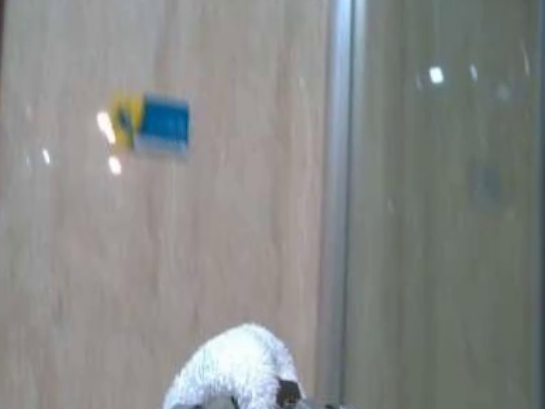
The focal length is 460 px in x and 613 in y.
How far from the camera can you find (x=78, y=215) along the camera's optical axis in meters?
0.654

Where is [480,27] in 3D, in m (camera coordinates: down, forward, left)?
(-0.144, 0.531, -0.225)

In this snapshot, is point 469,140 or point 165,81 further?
point 165,81

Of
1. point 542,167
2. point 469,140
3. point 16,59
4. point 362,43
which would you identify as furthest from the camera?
point 362,43

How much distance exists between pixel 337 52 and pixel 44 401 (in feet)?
2.007

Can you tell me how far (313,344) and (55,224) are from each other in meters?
0.420

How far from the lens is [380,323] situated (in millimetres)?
692

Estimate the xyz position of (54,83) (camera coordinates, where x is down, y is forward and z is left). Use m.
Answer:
(-0.135, 0.667, 0.327)

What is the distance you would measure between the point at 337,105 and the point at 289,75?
8.7 centimetres

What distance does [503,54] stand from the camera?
1.598 feet

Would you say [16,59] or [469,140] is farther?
[16,59]

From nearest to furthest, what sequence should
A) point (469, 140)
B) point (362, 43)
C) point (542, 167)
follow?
point (542, 167) → point (469, 140) → point (362, 43)

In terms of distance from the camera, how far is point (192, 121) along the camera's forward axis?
0.722 m

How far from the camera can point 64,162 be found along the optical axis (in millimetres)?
658

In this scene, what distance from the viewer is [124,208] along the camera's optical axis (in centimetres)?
67.6

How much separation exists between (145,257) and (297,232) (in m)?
0.245

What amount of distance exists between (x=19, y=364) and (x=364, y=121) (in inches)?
22.88

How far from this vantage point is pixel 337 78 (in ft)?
2.577

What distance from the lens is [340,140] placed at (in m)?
0.767

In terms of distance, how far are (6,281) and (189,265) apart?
26.1 cm

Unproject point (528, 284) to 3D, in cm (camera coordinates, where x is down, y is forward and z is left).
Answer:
(5.3, 41.8, -22.2)

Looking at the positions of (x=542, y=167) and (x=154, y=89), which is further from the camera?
(x=154, y=89)

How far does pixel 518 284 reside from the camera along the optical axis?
0.430 metres
